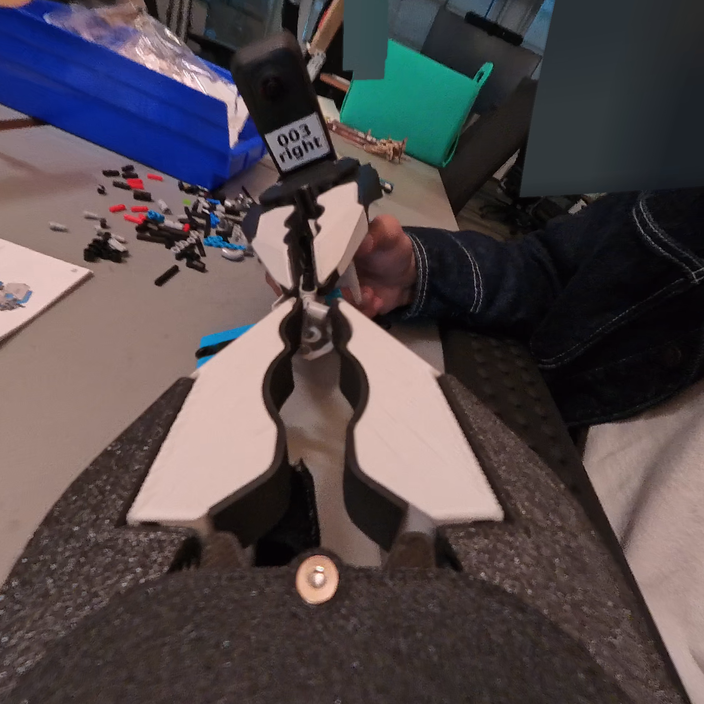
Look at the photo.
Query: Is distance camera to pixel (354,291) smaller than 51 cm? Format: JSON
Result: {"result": true}
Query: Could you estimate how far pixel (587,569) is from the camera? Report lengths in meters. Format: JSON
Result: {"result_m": 0.061}
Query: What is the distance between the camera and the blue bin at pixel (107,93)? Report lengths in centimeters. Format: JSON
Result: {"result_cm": 36.5}
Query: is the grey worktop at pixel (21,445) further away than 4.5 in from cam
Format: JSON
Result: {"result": true}
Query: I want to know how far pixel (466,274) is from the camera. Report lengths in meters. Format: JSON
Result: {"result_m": 0.353}
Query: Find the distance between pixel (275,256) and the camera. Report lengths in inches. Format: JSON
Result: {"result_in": 7.0}
